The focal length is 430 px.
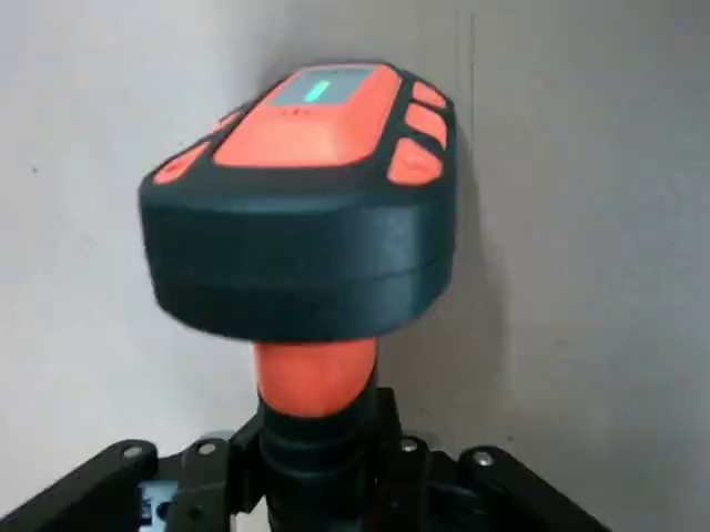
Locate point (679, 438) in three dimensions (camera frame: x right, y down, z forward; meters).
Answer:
(0.148, 0.076, 0.196)

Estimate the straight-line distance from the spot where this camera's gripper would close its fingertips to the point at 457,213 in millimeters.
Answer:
88

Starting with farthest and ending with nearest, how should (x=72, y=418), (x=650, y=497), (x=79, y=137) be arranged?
1. (x=72, y=418)
2. (x=650, y=497)
3. (x=79, y=137)

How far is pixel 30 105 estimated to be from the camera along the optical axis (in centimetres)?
17.0

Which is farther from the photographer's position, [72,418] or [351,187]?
[72,418]

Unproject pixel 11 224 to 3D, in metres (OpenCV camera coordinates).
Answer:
(-0.157, -0.022, 0.193)

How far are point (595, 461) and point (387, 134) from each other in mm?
197

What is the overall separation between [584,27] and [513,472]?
0.136 metres

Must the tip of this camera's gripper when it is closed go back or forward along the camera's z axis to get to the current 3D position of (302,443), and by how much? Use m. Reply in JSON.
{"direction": "back", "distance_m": 0.047}

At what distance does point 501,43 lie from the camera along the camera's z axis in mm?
142

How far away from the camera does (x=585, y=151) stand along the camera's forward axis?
0.152m

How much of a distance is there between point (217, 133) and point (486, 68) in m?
0.096

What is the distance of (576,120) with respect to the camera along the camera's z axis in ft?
0.486

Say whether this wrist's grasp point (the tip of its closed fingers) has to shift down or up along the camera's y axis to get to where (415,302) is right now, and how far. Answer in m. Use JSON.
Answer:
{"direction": "up", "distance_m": 0.045}

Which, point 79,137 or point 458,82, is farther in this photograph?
point 79,137

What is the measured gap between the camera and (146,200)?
0.080 meters

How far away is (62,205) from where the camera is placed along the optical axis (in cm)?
18.6

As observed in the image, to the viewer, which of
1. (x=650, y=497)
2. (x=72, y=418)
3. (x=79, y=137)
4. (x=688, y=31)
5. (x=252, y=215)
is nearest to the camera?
(x=252, y=215)

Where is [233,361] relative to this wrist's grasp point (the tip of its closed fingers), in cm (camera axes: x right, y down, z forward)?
(-5.2, -0.7, 5.3)

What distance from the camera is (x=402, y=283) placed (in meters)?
0.082

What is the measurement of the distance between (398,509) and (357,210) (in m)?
0.055

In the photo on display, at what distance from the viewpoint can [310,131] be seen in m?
0.091

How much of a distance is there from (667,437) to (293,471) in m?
0.182

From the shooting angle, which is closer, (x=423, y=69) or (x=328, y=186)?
(x=328, y=186)

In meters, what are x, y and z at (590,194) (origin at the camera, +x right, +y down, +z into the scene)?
(0.086, -0.029, 0.158)

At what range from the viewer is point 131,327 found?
209mm

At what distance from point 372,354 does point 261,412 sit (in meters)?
0.041
